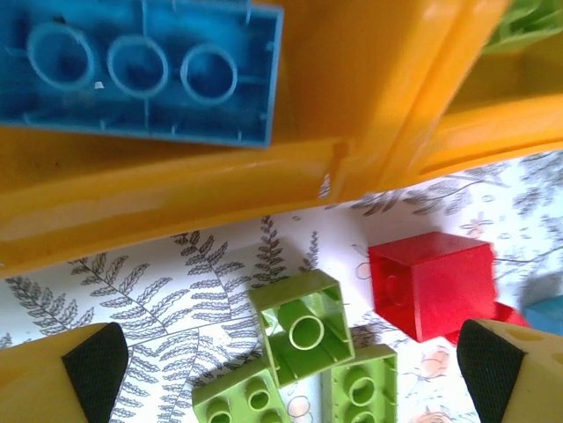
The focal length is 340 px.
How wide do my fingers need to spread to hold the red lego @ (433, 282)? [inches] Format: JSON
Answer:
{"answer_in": 1.9}
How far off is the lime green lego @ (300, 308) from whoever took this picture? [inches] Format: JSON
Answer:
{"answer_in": 5.0}
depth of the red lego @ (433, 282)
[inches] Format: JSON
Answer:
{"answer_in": 5.0}
